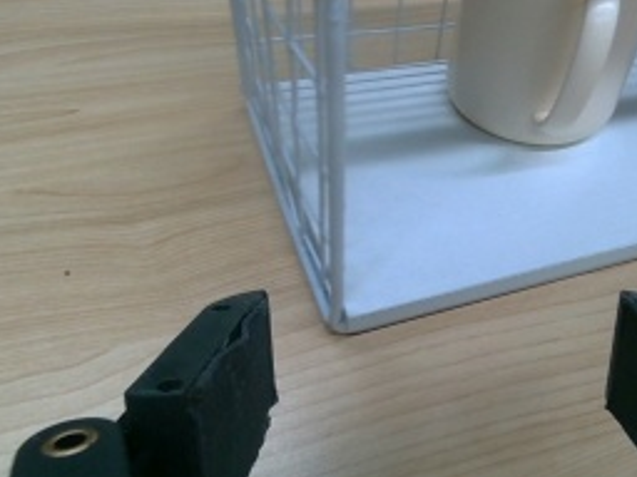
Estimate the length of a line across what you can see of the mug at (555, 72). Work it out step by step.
True size ≈ 7.9 cm
Opposite edges: (449, 72), (628, 72)
Size in pixels = 628 − 449 = 179 px
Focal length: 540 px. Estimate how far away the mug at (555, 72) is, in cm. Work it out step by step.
Depth = focal length × true size / size in pixels = 540 × 7.9 / 179 = 23.8 cm
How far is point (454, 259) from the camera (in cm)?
20.9
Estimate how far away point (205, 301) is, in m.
0.205
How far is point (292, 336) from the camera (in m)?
0.199
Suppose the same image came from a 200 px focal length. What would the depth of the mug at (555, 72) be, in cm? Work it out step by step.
Depth = focal length × true size / size in pixels = 200 × 7.9 / 179 = 8.8 cm
